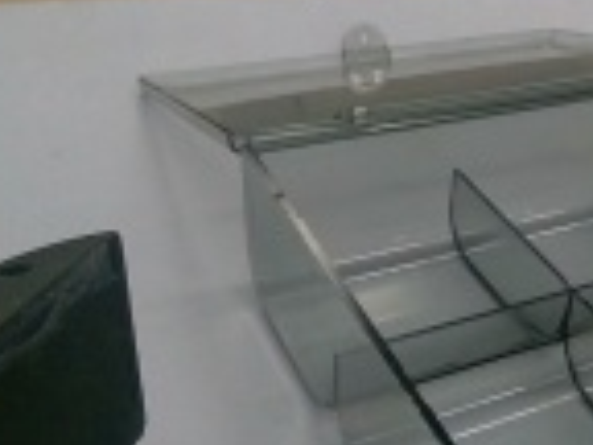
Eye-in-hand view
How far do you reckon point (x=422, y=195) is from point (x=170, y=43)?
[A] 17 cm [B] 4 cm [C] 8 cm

A

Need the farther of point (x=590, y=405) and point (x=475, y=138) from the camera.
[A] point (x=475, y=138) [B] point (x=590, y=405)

A

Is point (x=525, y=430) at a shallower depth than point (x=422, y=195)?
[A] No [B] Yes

B

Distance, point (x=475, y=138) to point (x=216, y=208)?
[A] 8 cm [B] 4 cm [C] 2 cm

A

